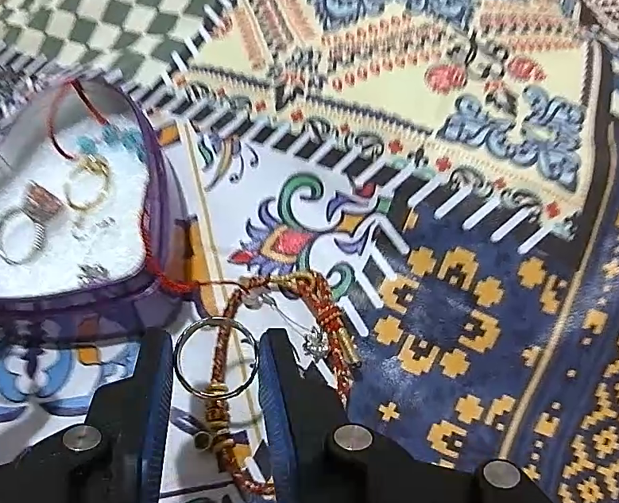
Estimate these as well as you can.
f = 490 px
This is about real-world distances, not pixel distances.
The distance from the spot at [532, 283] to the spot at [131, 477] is 12.9cm.
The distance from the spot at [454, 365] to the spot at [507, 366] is 1.8cm.
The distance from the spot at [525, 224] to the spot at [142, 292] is 12.2cm.
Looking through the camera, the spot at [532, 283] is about 14.7cm away.
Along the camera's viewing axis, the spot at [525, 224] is 14.9cm out.
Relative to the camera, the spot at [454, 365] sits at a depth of 15.1cm.
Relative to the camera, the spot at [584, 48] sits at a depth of 18.6cm.
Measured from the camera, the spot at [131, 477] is 7.0cm away.
